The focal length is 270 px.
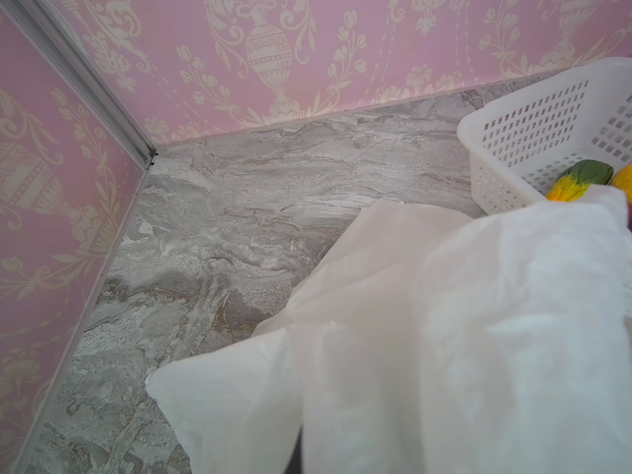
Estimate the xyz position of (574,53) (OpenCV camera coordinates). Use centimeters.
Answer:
(52.0, -34.5, 49.5)

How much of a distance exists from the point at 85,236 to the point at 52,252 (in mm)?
57

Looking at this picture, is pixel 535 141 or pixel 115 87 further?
pixel 115 87

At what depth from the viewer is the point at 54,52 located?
451mm

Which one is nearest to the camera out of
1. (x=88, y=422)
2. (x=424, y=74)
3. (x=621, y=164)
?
(x=88, y=422)

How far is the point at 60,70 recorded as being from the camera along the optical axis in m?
0.47

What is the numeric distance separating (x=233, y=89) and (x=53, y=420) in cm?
52.7

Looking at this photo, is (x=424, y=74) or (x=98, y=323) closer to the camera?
(x=98, y=323)

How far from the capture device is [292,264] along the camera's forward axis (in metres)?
0.37

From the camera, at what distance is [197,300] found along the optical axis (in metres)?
0.36

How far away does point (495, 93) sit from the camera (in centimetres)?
49.0

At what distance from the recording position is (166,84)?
1.718 ft

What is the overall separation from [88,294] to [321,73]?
54.7 centimetres

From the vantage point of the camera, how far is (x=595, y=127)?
1.147 feet

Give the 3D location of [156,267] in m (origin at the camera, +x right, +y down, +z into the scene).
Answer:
(-0.234, 0.042, 0.411)

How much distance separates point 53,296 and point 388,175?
530 millimetres

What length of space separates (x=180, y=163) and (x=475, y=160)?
518 millimetres

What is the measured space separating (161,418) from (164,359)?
59mm

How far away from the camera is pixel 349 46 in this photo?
18.84 inches

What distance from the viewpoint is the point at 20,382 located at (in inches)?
14.40

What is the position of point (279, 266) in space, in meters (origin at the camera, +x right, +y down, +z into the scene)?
(-0.049, 0.037, 0.371)

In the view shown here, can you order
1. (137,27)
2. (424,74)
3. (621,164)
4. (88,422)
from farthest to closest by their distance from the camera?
1. (424,74)
2. (137,27)
3. (621,164)
4. (88,422)
